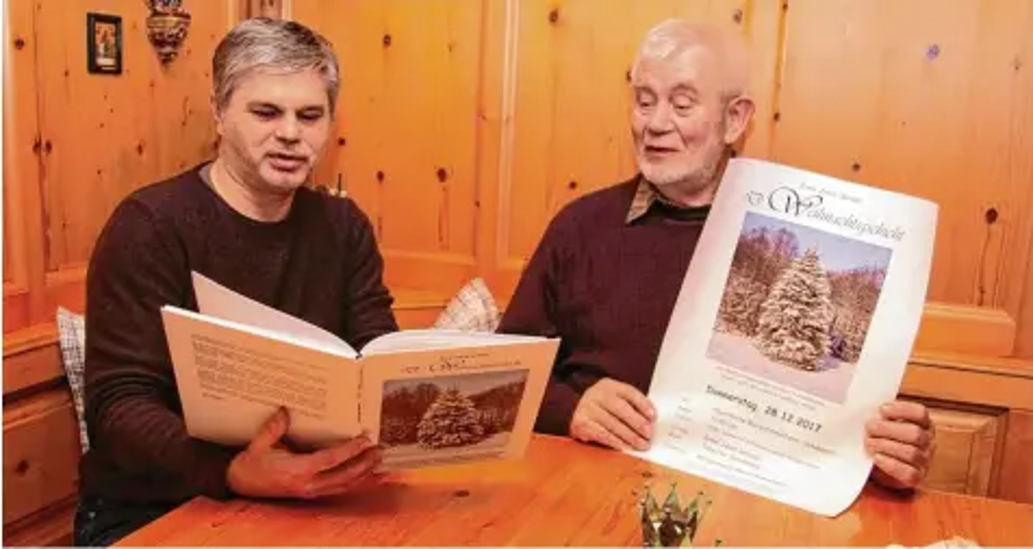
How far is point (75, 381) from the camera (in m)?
1.80
